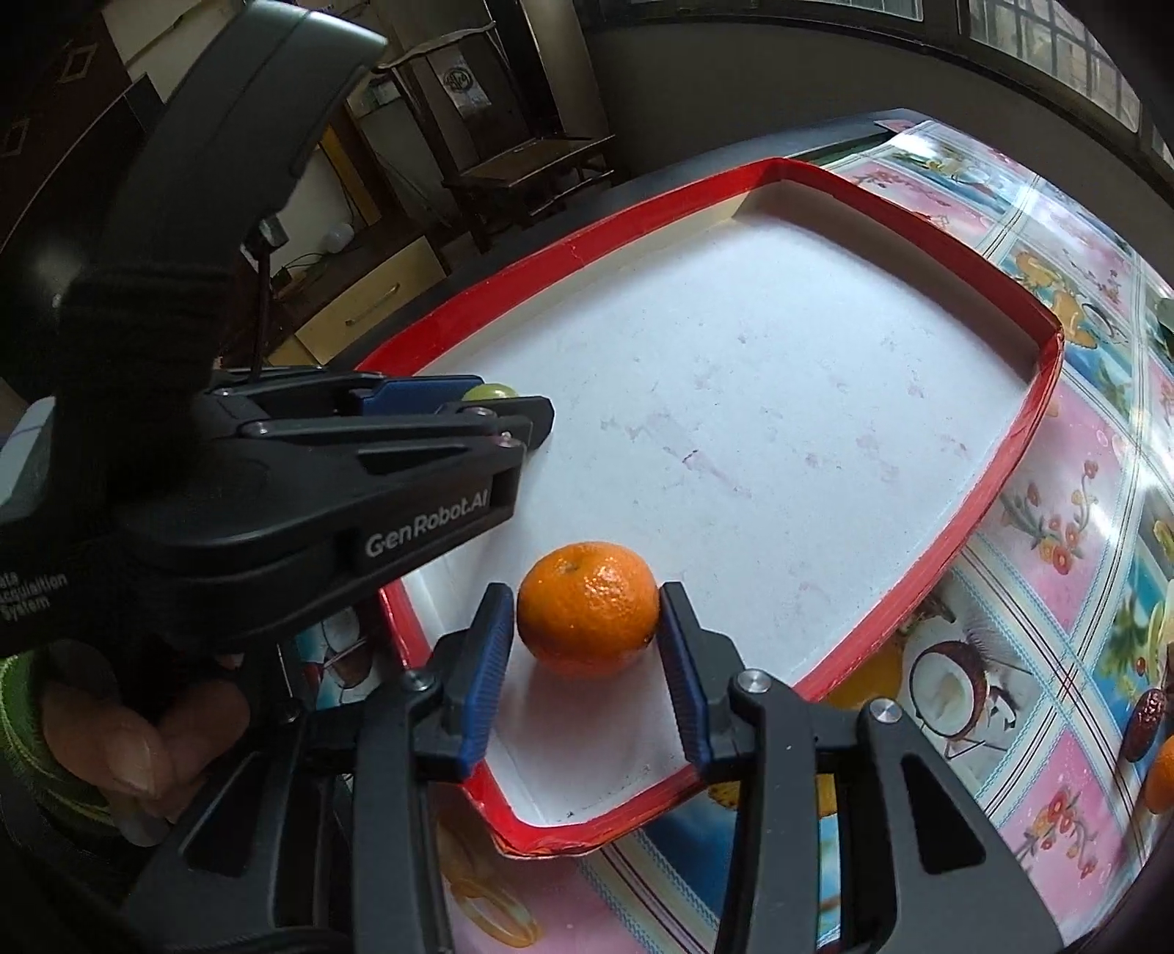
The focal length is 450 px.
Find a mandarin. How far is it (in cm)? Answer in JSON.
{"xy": [588, 601], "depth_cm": 10.4}
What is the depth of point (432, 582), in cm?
15.3
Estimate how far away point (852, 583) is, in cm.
11.8
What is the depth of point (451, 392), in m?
0.167
